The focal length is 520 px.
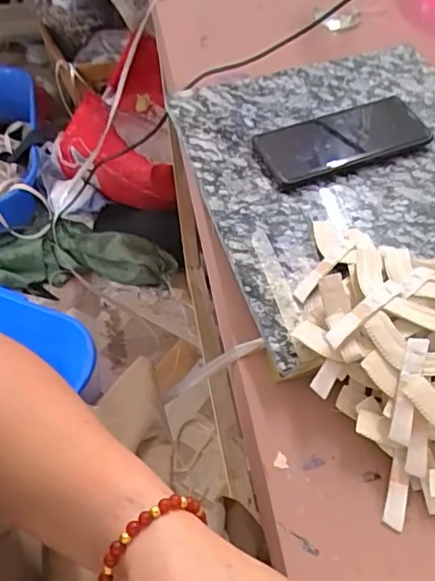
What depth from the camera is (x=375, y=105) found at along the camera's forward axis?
53.9 centimetres

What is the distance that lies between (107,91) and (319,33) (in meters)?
0.865

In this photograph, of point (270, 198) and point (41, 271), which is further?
point (41, 271)

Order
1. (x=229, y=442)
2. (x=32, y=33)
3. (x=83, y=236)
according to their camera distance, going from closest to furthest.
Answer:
(x=229, y=442)
(x=83, y=236)
(x=32, y=33)

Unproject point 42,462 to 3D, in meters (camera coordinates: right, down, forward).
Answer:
(-0.087, 0.087, 0.267)

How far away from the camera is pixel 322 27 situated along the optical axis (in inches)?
26.16

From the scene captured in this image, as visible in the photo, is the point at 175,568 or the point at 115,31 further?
the point at 115,31

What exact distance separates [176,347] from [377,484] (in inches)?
36.85

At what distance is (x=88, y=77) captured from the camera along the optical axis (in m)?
1.417

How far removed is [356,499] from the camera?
34.5 centimetres

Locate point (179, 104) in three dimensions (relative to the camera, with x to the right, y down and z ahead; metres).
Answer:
(-0.036, -0.188, 0.567)

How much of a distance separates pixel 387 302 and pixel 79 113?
1108mm

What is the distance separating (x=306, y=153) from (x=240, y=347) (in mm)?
200

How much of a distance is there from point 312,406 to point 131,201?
1018mm

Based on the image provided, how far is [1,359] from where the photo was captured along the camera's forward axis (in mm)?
319

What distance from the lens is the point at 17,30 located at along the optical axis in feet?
5.643

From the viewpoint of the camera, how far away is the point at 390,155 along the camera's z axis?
49.9 cm

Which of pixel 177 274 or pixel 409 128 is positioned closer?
pixel 409 128

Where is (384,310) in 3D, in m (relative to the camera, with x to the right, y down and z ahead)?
(0.117, 0.014, 0.357)

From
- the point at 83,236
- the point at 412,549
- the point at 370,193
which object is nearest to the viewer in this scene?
the point at 412,549

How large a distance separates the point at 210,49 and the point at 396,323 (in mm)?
481

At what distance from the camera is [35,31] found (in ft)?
5.313

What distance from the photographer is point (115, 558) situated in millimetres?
215
